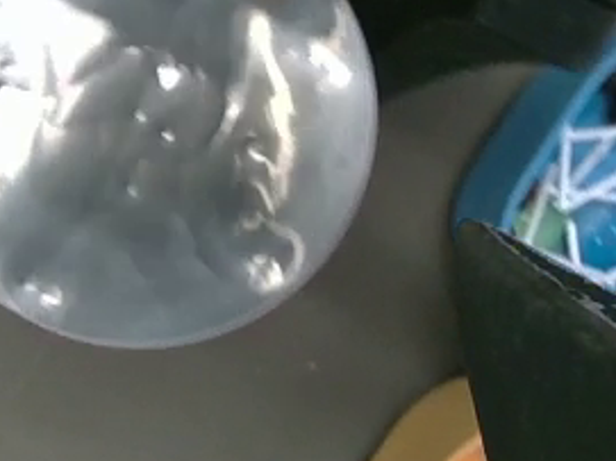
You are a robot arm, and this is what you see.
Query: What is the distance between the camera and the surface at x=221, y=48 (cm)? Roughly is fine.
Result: 15
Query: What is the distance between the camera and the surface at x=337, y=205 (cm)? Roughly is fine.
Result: 16
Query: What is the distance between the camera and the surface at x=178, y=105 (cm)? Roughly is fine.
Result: 16
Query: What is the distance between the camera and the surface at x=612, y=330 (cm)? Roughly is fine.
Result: 11
